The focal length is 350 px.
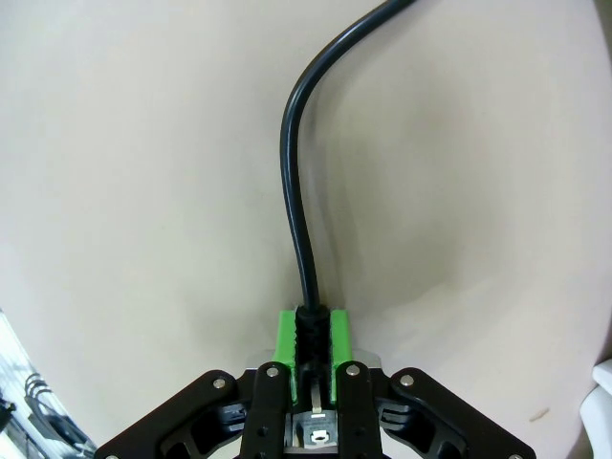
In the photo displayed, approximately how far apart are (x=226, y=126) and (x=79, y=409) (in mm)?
244

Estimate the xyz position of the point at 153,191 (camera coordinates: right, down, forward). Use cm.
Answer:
(-6.7, -2.0, 14.2)

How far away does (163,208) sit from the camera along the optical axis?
0.14 metres

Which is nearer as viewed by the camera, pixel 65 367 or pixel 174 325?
pixel 174 325

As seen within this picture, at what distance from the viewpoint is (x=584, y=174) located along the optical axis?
4.87 inches

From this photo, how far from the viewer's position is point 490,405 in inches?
6.90

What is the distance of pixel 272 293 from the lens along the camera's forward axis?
0.15 m

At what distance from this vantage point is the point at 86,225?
15.0 cm

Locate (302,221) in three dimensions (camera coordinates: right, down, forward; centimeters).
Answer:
(-0.2, -0.6, 13.6)

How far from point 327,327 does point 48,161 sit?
159 millimetres

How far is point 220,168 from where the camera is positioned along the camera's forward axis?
5.37 inches

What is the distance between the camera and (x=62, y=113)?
5.14 inches

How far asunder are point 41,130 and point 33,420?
66.6 centimetres

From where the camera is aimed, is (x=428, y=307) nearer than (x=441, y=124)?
No

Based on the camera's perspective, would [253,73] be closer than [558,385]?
Yes

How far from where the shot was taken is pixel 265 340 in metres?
0.17

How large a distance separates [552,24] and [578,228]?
0.319 feet

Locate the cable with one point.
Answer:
[289, 143]
